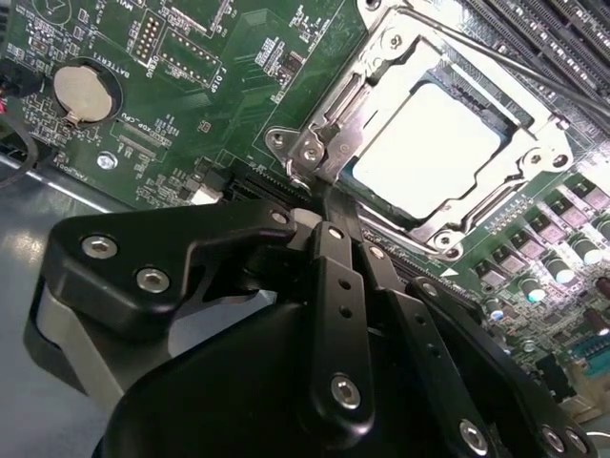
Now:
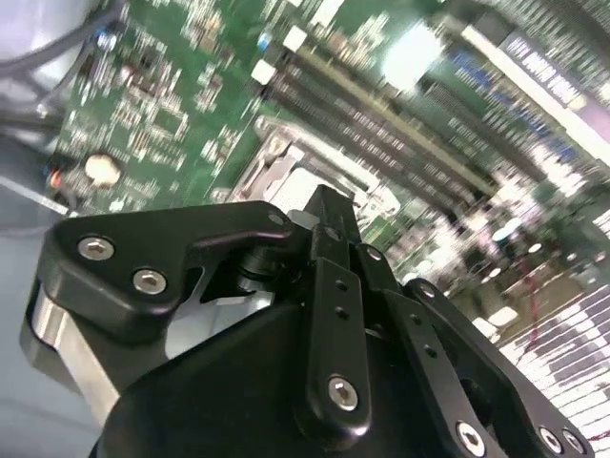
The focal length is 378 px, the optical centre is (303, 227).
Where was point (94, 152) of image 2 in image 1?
[69, 61]
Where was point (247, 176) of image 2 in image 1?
[332, 102]
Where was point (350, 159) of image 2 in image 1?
[509, 73]
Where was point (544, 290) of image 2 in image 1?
out of view
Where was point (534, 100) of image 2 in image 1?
out of view
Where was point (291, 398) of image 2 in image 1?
on the gripper
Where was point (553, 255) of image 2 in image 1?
out of view
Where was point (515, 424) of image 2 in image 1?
on the gripper
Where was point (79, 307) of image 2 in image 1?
on the gripper
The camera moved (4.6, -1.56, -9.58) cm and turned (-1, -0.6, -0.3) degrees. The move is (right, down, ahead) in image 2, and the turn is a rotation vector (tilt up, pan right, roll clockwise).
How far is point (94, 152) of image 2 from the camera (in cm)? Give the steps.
Match in image 1: (69, 61)
Lens distortion: small
Corrected for the turn = (69, 61) rotated by (1, 0.6, 0.3) degrees = (74, 53)
Parallax in y = 53 - 152 = -99 px
Pixels from centre = 53 - 227 = -174 px
Depth = (focal length * move down - pixels from centre * move ahead) / parallax = (378 * (-1.56) - (-174) * (-9.58)) / (-99) = (-589.68 - 1666.92) / (-99) = -2256.6 / (-99) = 22.8 cm
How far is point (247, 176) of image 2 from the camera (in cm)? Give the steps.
Match in image 1: (332, 102)
Lens distortion: small
Corrected for the turn = (332, 102) rotated by (1, 0.6, 0.3) degrees = (337, 95)
Parallax in x = 337 - 247 = 90 px
Pixels from centre = 337 - 303 = 34 px
Depth = (focal length * move right - pixels from centre * move ahead) / parallax = (378 * 4.6 - 34 * (-9.58)) / 90 = (1738.8 - (-325.72)) / 90 = 2064.52 / 90 = 22.9 cm
